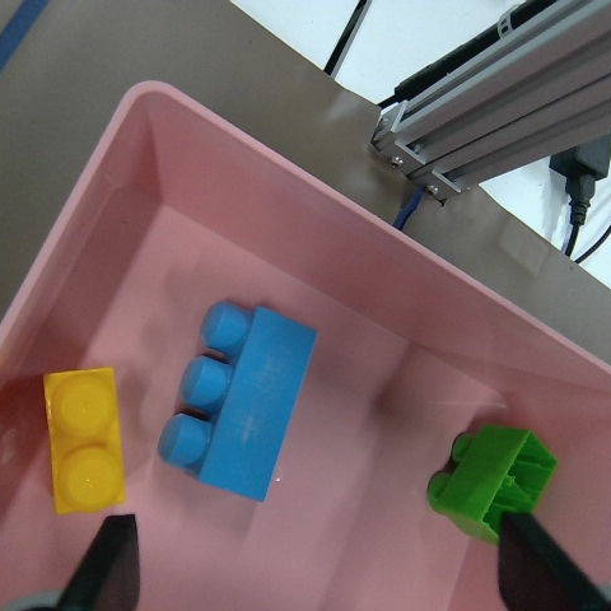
Please tell me how long the light-blue block near (x=245, y=395) is. Report lengths in inches. Reply in plain English. Answer: The maximum extent of the light-blue block near (x=245, y=395) is roughly 3.7 inches.
What does the green block near (x=505, y=467) measure across (inches)? Reply in plain English. Answer: The breadth of the green block near (x=505, y=467) is about 2.3 inches.
How wide does the light-blue block near (x=245, y=395) measure (inches)? Reply in plain English. Answer: The light-blue block near (x=245, y=395) is roughly 2.4 inches across.
